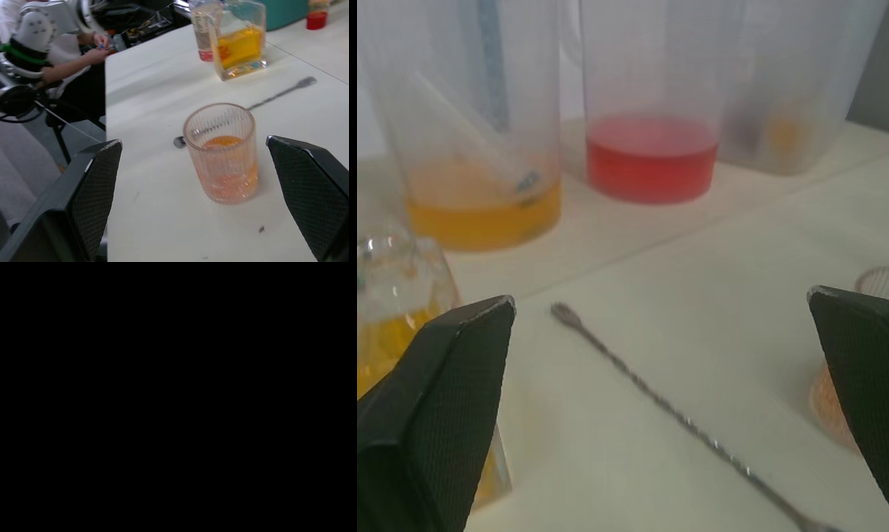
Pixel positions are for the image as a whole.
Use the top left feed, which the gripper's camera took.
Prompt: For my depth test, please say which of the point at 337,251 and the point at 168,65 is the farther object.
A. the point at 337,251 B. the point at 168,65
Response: B

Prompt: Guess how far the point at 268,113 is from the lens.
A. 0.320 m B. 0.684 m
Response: A

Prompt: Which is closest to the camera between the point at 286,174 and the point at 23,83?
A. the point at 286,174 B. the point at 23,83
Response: A

